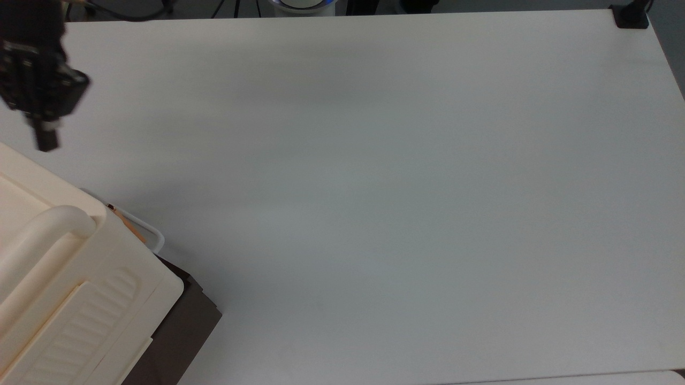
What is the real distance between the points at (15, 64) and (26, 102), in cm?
4.1
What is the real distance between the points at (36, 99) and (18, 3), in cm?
9.9
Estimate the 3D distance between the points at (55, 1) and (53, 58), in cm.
5.6
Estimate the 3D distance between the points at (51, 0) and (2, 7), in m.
0.043
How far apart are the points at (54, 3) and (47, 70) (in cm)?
6.8
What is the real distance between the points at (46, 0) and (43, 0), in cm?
0.4
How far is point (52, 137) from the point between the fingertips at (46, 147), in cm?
2.1
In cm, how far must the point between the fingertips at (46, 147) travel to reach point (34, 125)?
3.1
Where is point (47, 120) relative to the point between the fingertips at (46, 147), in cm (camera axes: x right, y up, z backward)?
1.6, 2.7, 2.3
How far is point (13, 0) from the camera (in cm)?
45.1
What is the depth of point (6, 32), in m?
0.460
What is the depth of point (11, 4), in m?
0.451
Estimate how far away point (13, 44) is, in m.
0.492
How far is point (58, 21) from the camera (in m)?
0.489
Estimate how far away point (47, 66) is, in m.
0.491
